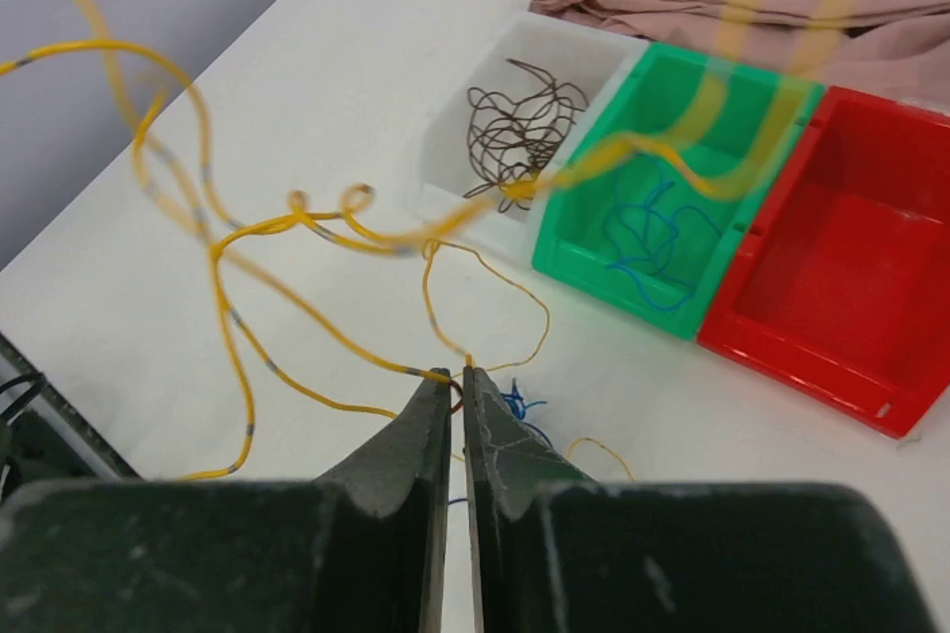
1. Scanning the photo from its left edge to its right, does the centre come before or after the pink cloth at (941, 50)?
1. before
2. after
1
2. Would panning the wrist camera slightly right bring the pink cloth at (941, 50) nearer the image centre?
1. yes
2. no
1
3. Which way should I slide the crop box to centre the red plastic bin at (857, 296), left or right?
1. right
2. left
1
